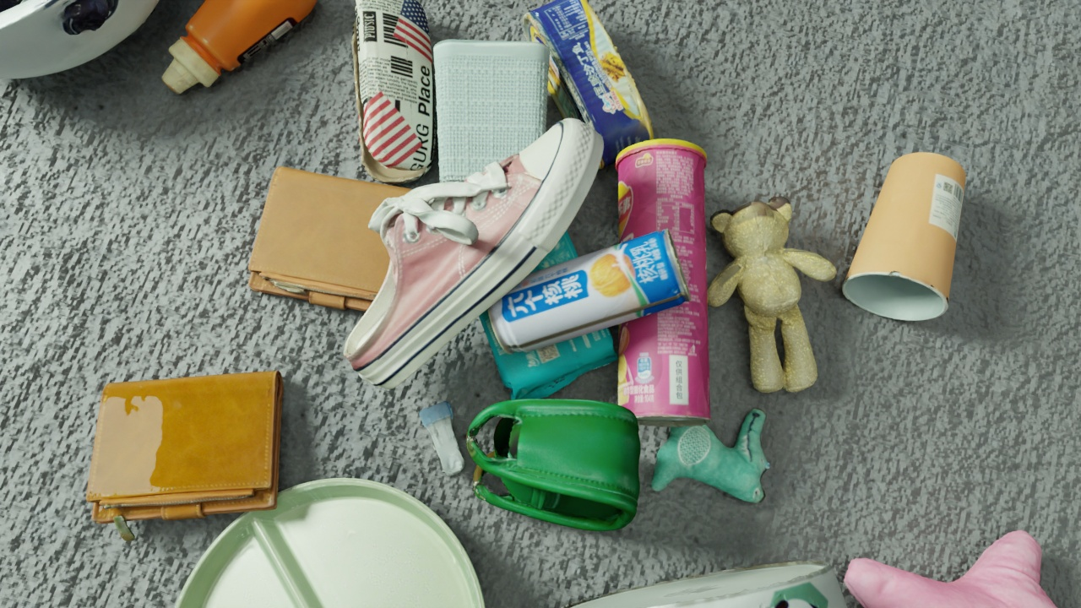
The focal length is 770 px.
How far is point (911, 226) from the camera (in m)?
0.59
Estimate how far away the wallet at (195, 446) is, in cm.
57.3
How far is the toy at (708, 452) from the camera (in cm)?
60.7
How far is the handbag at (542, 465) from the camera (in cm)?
54.8
